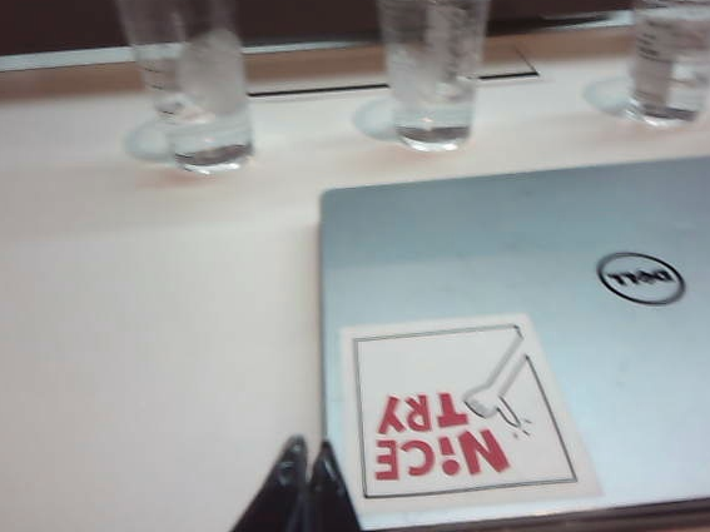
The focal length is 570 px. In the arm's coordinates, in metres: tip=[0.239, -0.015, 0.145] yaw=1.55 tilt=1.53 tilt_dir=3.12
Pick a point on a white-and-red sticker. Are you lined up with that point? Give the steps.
White-and-red sticker: at (456, 413)
Going straight down, the gripper lands: below the image
Gap right in the image ~ 0.037 m
Gap up in the image ~ 0.097 m
Image right, in the arm's axes = (cos(yaw), sin(yaw)) = (cos(1.55), sin(1.55)) = (0.021, 1.000)
Image up, in the arm's axes = (-sin(yaw), cos(yaw)) = (-1.000, 0.021)
Move = gap right * image right + gap up * image up = 0.037 * (0.021, 1.000) + 0.097 * (-1.000, 0.021) = (-0.096, 0.039) m
Goal = tip + move = (0.239, -0.015) + (-0.096, 0.039) = (0.143, 0.024) m
Length of the move = sqrt((-0.096)**2 + 0.039**2) = 0.104 m
Lined up (within 0.02 m)? 0.104 >= 0.02, so no
